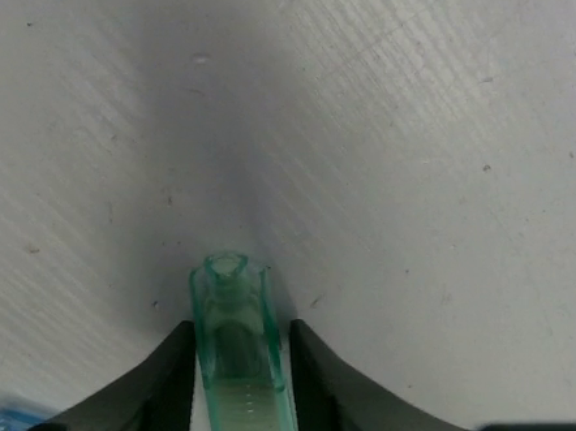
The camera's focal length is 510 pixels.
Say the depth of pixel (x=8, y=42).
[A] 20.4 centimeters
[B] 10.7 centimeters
[B] 10.7 centimeters

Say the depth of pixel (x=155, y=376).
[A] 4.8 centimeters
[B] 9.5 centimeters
[B] 9.5 centimeters

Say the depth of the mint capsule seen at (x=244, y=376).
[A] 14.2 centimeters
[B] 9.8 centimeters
[A] 14.2 centimeters

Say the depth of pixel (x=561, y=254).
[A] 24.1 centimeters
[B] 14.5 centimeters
[B] 14.5 centimeters

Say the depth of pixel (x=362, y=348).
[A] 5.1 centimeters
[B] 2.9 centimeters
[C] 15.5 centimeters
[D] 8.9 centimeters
[C] 15.5 centimeters

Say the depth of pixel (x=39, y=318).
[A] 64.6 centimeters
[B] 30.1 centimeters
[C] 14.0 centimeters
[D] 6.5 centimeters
[C] 14.0 centimeters

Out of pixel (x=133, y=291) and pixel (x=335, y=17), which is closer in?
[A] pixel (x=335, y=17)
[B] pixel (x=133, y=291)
[A] pixel (x=335, y=17)

